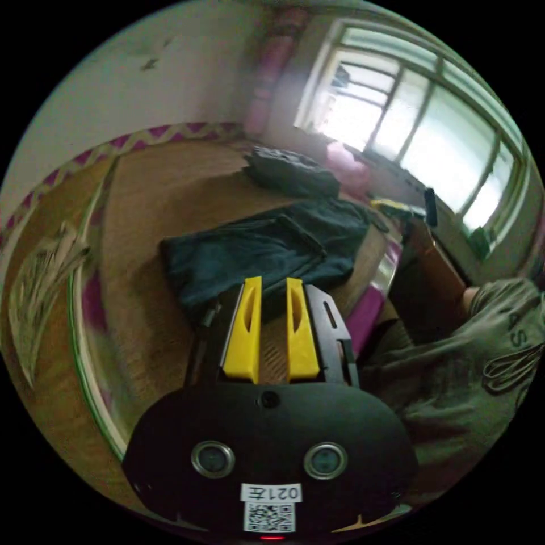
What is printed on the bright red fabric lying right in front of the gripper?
The fabric right in front of the gripper is dark blue-green, not bright red, and no print can be seen on it.
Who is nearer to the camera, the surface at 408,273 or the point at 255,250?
the point at 255,250
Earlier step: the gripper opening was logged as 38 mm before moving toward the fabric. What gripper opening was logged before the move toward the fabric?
The gripper opening was logged as 38 mm.
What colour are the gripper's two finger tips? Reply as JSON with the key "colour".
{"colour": "yellow"}
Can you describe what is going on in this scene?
A gripper is held over a brown woven surface where dark clothes or fabric are laid out, with another dark pile further back. A window lets in daylight on the right, and part of a person in drab clothing is visible at the lower right. The wall is pale, with a patterned border along its lower edge.
